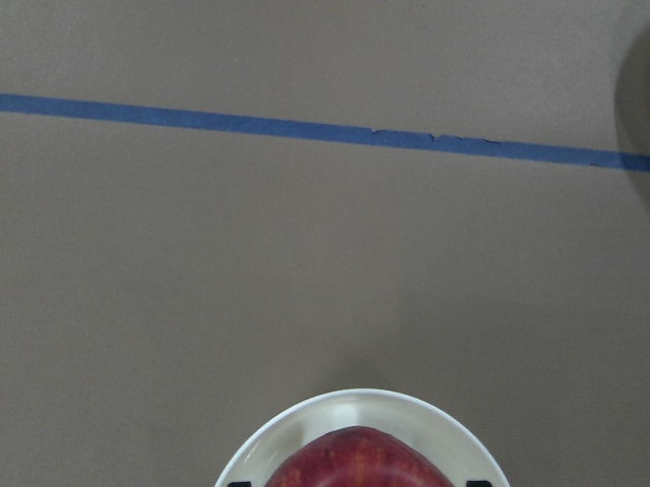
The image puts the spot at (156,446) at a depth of 21.7 cm.
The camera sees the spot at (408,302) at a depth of 23.4 cm.
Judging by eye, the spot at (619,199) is 24.9 cm from the camera.
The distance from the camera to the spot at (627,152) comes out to 25.4 cm.
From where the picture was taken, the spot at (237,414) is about 22.1 cm away.
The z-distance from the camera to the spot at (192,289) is 23.0 cm.
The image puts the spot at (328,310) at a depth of 23.2 cm.
